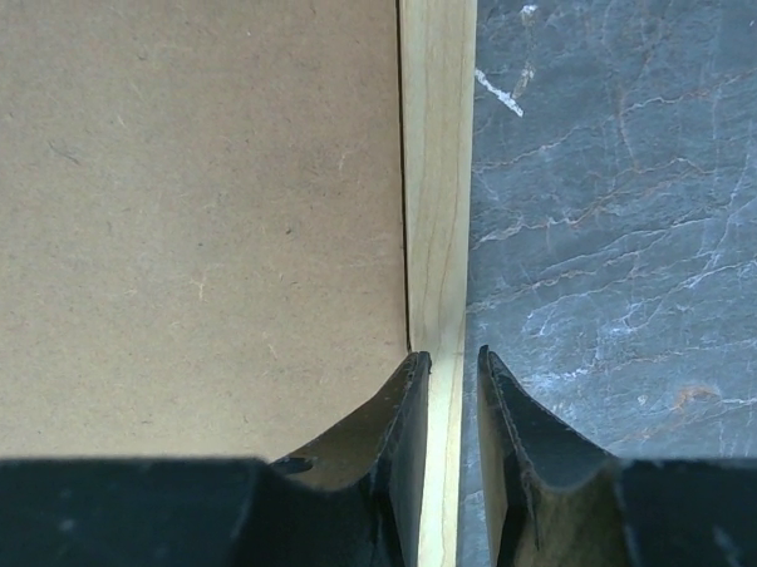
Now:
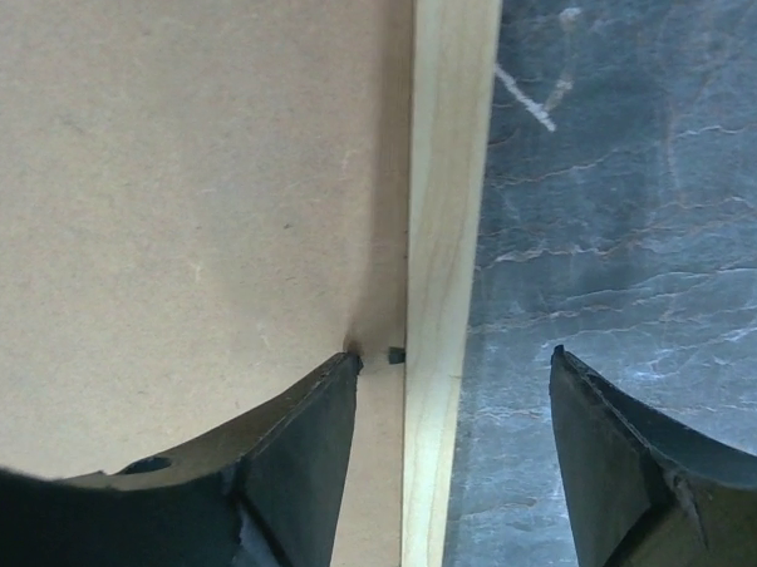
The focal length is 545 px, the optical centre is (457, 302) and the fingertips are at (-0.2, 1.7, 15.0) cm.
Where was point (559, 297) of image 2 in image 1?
[539, 268]
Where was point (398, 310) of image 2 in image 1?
[398, 300]
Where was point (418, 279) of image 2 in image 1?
[418, 265]
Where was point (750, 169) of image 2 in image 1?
[688, 133]
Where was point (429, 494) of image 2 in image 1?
[441, 476]
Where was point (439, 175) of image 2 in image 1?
[430, 164]
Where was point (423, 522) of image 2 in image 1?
[436, 505]
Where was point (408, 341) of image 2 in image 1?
[411, 328]
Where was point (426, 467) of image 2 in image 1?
[436, 448]
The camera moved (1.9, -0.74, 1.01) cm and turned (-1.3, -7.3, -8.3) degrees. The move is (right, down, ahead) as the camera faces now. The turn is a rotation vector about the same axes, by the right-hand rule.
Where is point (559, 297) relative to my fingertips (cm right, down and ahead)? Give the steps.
In image 1: (539, 268)
Lens distortion: small
Without the rotation = (539, 268) rotated by (1.3, 7.3, 8.3) degrees = (617, 272)
Parallax in x = 617 − 559 = 58 px
Pixels from centre = 617 − 457 = 160 px
Depth = (focal length × move right − pixels from centre × move ahead) / parallax = (545 × 1.9 − 160 × 1.01) / 58 = (1035.5 − 161.6) / 58 = 873.9 / 58 = 15.1 cm
Right of the camera = (x − centre x) × depth / focal length = (559 − 457) × 15.1 / 545 = 2.8 cm
Down from the camera = (y − centre y) × depth / focal length = (297 − 302) × 15.1 / 545 = -0.1 cm
Offset = (right, down, depth) − fingertips = (2.8, -0.1, 15.1) − (-0.2, 1.7, 15.0) = (3.0, -1.8, 0.1) cm
Between the fingers? maybe
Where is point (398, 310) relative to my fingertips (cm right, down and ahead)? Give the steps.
In image 1: (398, 300)
Lens distortion: small
Without the rotation = (398, 300) rotated by (1.3, 7.3, 8.3) degrees = (469, 284)
Parallax in x = 469 − 398 = 71 px
Pixels from centre = 469 − 457 = 12 px
Depth = (focal length × move right − pixels from centre × move ahead) / parallax = (545 × 1.9 − 12 × 1.01) / 71 = (1035.5 − 12.12) / 71 = 1023.38 / 71 = 14.4 cm
Right of the camera = (x − centre x) × depth / focal length = (398 − 457) × 14.4 / 545 = -1.6 cm
Down from the camera = (y − centre y) × depth / focal length = (310 − 302) × 14.4 / 545 = 0.2 cm
Offset = (right, down, depth) − fingertips = (-1.6, 0.2, 14.4) − (-0.2, 1.7, 15.0) = (-1.4, -1.5, -0.6) cm
Between the fingers? maybe
